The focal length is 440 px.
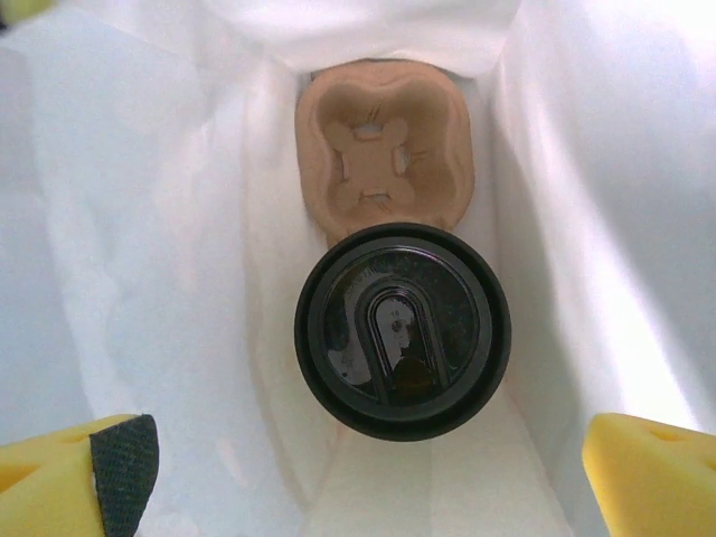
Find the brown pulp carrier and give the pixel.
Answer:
(386, 168)

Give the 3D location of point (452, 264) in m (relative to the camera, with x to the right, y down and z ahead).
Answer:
(0.035, -0.003, 0.168)

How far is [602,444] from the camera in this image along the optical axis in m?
0.086

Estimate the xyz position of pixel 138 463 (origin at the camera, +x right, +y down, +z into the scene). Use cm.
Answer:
(-4.5, 3.8, 8.7)

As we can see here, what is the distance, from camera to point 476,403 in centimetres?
16.6

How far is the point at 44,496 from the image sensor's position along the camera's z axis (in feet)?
0.209

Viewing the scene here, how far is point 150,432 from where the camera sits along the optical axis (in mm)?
92

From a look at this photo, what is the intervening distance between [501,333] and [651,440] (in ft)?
0.302

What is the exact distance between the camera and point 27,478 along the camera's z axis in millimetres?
65

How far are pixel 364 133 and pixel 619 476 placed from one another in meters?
0.239

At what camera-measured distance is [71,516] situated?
69 mm

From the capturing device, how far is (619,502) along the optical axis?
0.266 feet

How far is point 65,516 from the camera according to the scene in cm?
6.8

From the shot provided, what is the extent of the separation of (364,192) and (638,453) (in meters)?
0.227

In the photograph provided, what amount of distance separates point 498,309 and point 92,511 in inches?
5.43
